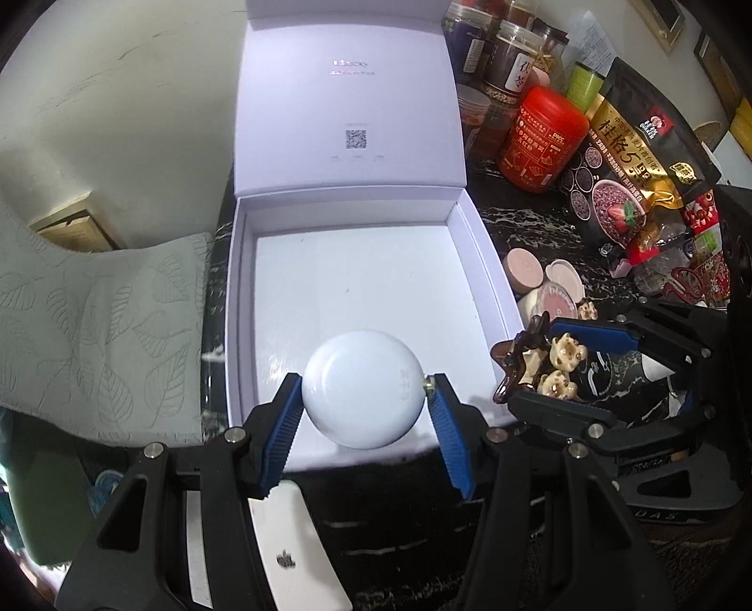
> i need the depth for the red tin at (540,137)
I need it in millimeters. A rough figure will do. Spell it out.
two hundred eighty-six millimetres
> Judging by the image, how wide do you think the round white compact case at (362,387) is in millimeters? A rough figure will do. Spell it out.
forty-six millimetres
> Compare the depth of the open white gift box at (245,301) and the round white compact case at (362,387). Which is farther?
the open white gift box
